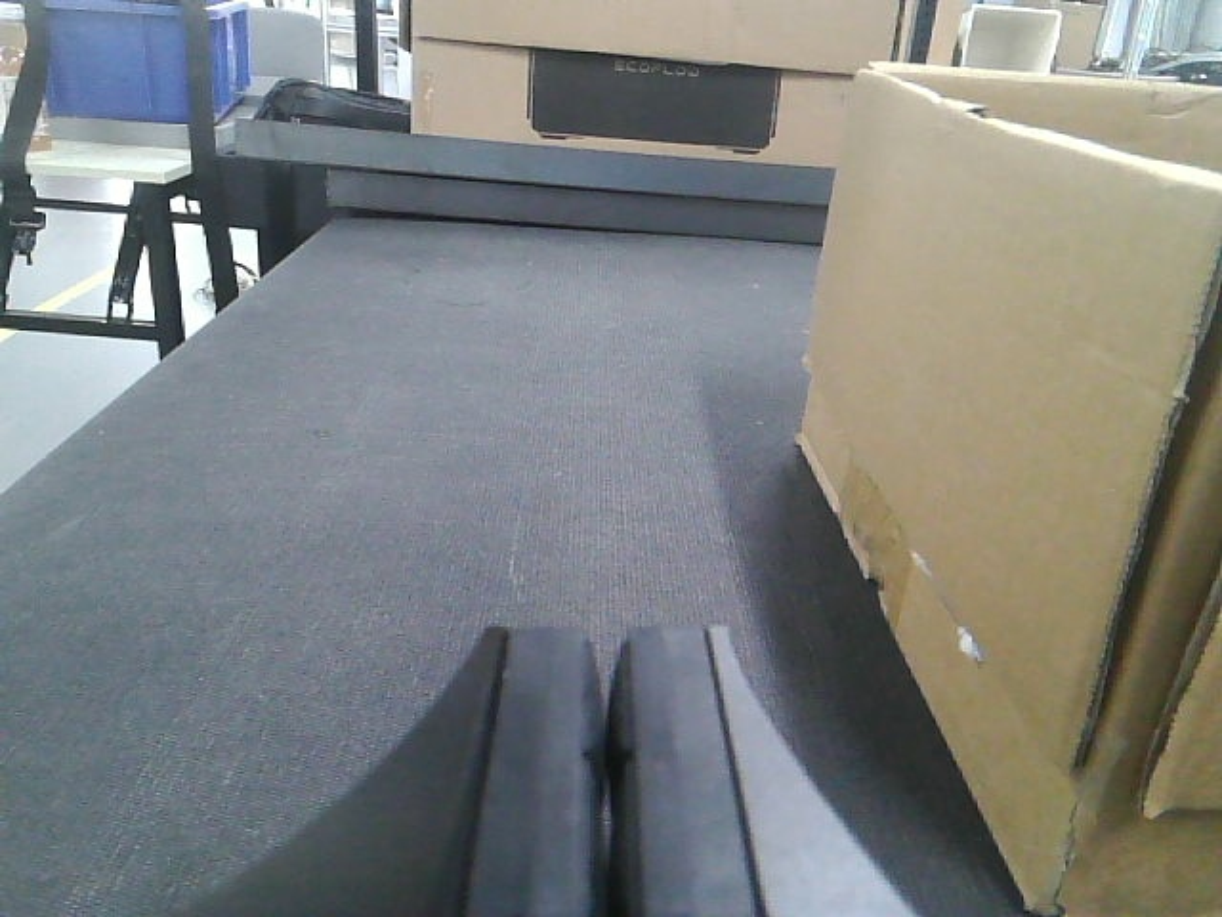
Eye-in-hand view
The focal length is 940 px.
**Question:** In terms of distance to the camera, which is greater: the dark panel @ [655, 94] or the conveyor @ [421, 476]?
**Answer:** the dark panel

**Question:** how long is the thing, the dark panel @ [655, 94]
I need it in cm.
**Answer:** 25.9 cm

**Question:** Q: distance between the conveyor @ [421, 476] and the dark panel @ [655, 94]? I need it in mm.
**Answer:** 647 mm

